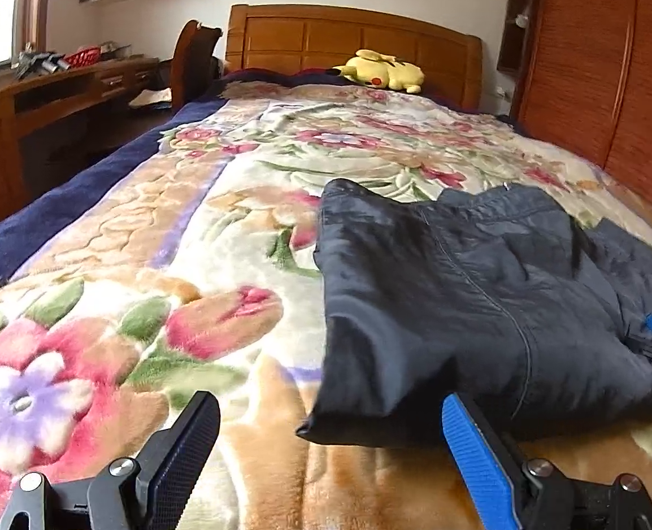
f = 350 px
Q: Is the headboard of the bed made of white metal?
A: No, it's brown wood.
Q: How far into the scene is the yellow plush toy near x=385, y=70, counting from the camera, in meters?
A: Roughly 1.496 meters
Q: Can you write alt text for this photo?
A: A gripper reaches toward a folded dark garment on a bed in a room with wooden furniture.
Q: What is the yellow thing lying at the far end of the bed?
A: It is a plush toy that looks like Pikachu.
